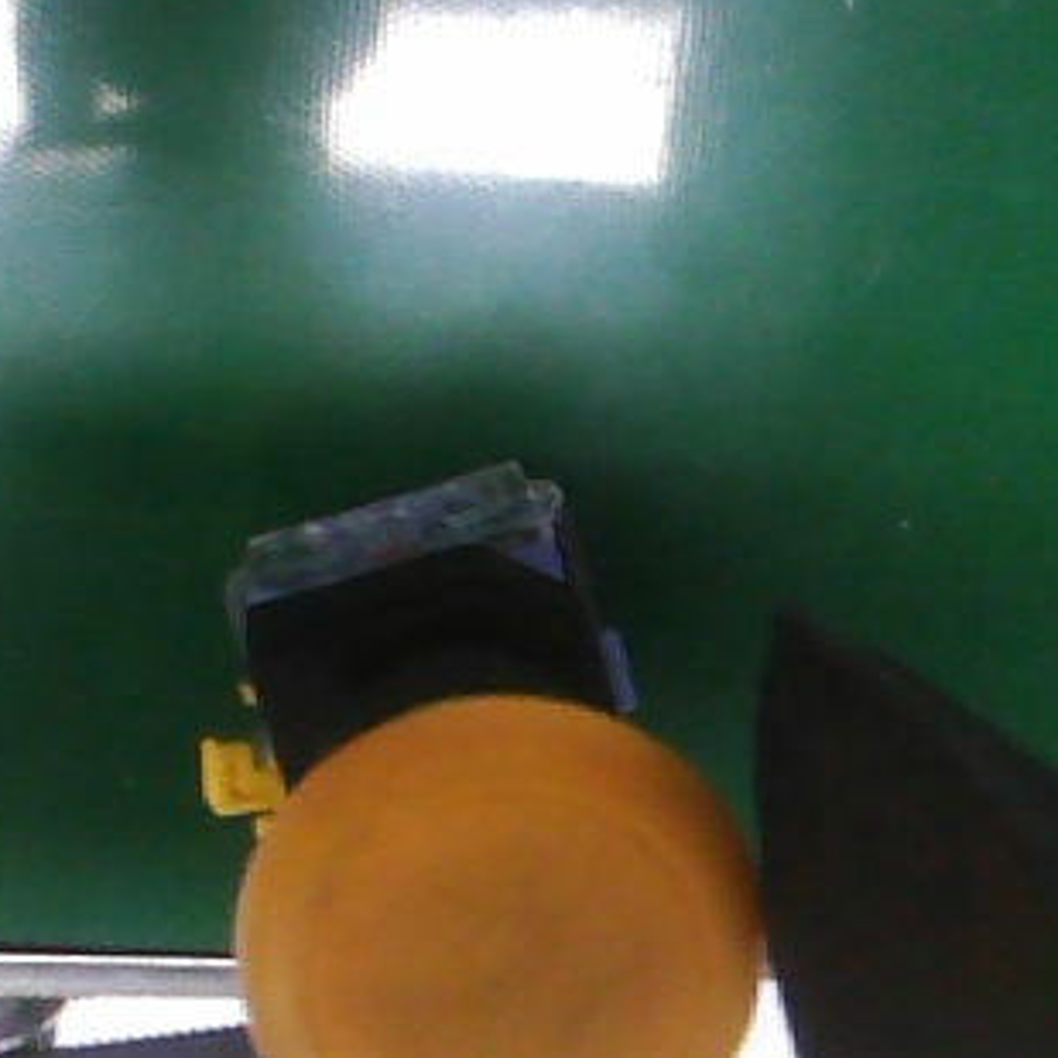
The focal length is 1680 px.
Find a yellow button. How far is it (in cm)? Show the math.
Pixel: (494, 936)
Endpoints: (244, 977), (753, 909)
Apparent size = sqrt((753 - 244)^2 + (977 - 909)^2) = 514 px
True size: about 3.4 cm
Depth = focal length * true size / apparent size = 1680 * 3.4 / 514 = 11.1 cm
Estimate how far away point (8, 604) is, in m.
0.187
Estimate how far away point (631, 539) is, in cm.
19.0
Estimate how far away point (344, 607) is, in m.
0.147
